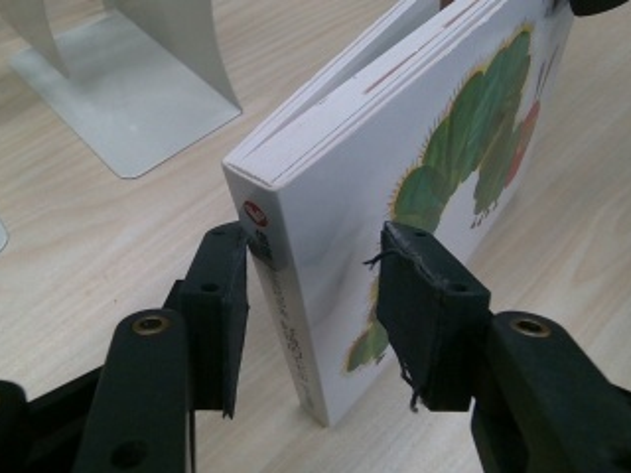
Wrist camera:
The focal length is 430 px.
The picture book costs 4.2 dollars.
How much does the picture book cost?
4.2 dollars

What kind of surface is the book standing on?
It is standing on a light surface with a wood-grain pattern.

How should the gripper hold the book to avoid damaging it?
Grip it gently by the spine

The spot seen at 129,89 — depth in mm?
259

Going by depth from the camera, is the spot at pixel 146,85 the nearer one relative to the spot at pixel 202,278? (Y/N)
N

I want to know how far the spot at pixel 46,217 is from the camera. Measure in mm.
206

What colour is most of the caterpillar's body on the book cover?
Green

